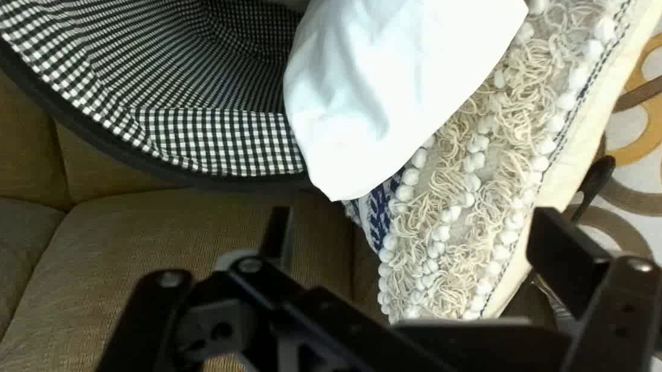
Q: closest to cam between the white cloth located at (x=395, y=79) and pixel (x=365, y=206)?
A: The white cloth located at (x=395, y=79) is nearer the lens.
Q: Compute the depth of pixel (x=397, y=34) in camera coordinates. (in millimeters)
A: It's about 313 mm away.
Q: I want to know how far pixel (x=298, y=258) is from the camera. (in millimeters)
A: Its depth is about 664 mm.
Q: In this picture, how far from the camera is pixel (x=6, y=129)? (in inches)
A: It's about 29.9 in away.
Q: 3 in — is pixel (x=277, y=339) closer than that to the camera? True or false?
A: false
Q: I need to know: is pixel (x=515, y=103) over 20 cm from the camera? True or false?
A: true
